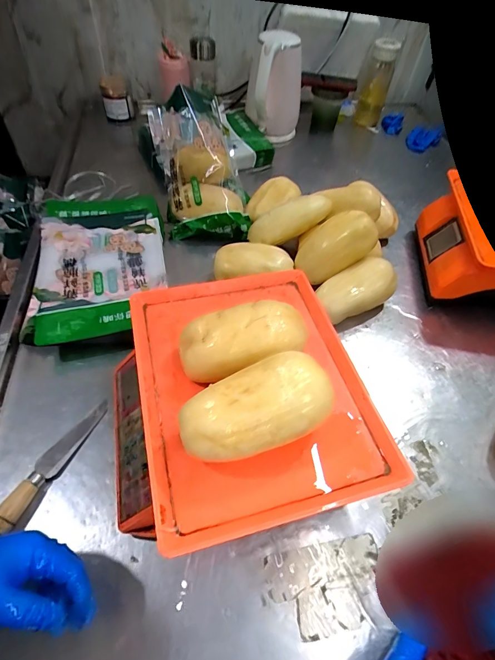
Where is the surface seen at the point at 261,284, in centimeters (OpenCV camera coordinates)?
(1.9, -6.3, 49.9)

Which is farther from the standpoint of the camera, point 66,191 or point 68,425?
point 66,191

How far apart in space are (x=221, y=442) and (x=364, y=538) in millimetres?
249

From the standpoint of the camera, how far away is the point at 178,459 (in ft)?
1.134

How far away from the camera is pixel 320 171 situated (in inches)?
42.89

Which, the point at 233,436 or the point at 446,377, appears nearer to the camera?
the point at 233,436

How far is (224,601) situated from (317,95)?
1.264 m

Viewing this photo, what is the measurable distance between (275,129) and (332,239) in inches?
24.14

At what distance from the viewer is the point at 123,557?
0.394m

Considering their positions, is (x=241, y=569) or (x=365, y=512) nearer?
(x=241, y=569)

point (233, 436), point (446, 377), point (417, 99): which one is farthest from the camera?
point (417, 99)

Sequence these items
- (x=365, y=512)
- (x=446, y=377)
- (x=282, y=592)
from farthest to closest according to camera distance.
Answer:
(x=446, y=377) > (x=365, y=512) > (x=282, y=592)

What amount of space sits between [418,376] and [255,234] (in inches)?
14.95

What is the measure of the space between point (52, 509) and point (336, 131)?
1.230 m

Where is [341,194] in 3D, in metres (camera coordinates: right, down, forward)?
(0.181, -0.262, 0.698)

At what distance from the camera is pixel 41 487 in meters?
0.430

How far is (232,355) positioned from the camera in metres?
0.364

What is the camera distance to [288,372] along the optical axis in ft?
1.065

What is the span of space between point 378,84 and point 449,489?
1150mm

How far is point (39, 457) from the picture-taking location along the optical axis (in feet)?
1.480

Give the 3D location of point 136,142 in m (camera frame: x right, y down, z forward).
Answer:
(-0.314, -0.532, 1.023)

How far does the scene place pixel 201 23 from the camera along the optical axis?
117.2cm

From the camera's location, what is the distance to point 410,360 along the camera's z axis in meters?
0.588
